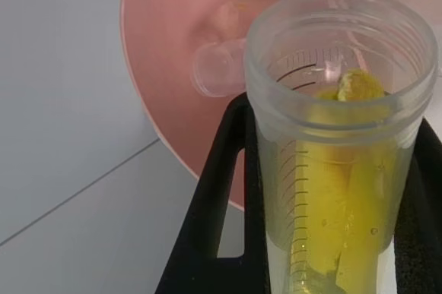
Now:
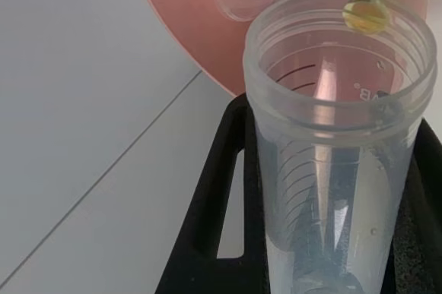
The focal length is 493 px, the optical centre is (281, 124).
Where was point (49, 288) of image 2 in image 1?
out of view
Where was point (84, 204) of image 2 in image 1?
out of view
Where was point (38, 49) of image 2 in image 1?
out of view
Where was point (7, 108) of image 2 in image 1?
out of view
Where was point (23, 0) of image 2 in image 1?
out of view
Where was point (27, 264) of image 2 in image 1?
out of view
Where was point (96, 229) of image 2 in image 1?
out of view
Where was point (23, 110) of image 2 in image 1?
out of view
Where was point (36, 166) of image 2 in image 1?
out of view
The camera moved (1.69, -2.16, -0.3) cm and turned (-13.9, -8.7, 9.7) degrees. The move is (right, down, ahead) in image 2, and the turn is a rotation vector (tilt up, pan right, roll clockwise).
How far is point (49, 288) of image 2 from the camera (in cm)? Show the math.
Same point in image 1: out of view, so can't triangulate
Depth by eye ~ 40.3 cm
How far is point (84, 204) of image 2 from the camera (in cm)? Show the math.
Same point in image 1: out of view, so can't triangulate
Depth by eye ~ 39.5 cm
